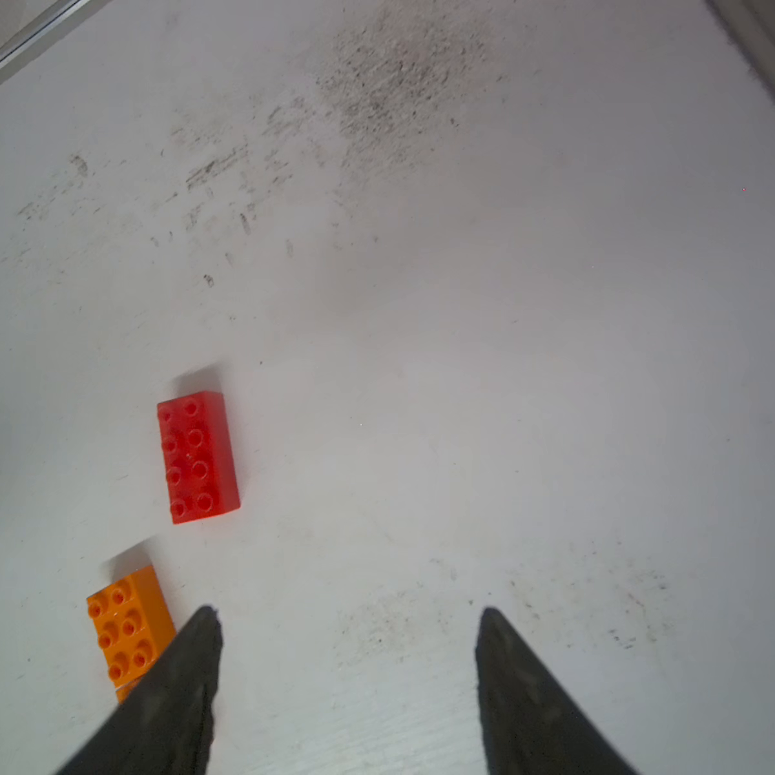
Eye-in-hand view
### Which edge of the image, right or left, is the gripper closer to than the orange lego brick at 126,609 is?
right

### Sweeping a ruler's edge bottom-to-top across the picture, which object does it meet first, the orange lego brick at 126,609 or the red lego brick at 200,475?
the orange lego brick

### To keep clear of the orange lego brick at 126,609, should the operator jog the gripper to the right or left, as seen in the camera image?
right

